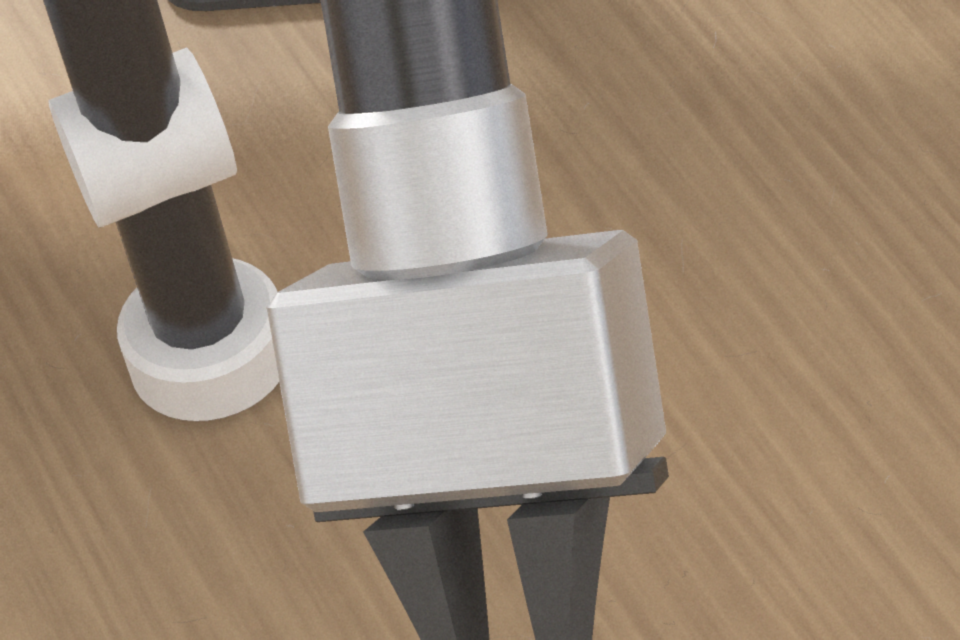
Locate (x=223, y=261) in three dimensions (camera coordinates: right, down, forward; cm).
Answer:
(-11.1, -2.5, 120.0)

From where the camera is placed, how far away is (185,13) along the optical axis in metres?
1.420

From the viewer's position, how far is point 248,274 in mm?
1247

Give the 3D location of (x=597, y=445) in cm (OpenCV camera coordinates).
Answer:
(2.9, 3.1, 67.9)

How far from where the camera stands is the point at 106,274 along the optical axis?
1307mm

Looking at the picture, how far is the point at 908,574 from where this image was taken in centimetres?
113.8

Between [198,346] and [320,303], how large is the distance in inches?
21.10

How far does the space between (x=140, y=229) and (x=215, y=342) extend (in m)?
0.079

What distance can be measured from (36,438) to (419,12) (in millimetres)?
614

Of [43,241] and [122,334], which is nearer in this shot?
[122,334]

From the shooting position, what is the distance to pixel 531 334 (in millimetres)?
678

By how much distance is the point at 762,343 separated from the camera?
1.228m

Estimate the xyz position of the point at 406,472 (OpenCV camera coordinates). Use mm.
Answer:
(-18, 38, 694)

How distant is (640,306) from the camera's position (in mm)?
707

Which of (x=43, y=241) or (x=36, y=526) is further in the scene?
(x=43, y=241)

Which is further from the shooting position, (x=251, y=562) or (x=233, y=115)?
(x=233, y=115)

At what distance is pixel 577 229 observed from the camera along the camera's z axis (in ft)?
4.223

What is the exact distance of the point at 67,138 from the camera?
112.2 cm

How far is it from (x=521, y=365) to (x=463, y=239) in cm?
3.4

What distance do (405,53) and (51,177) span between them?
0.705m

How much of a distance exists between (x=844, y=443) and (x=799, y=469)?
2.3cm
